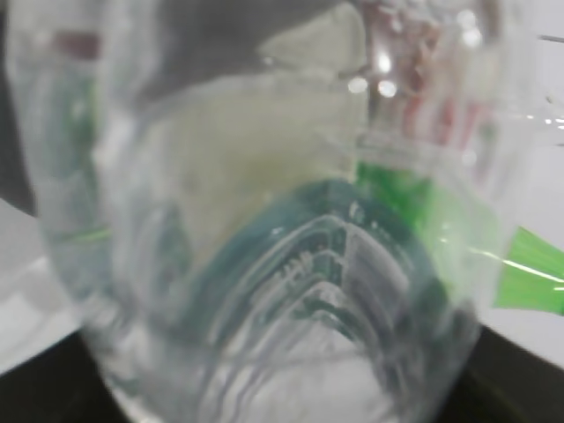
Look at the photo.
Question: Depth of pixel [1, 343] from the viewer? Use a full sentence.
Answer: Pixel [1, 343] sits 6.7 inches from the camera.

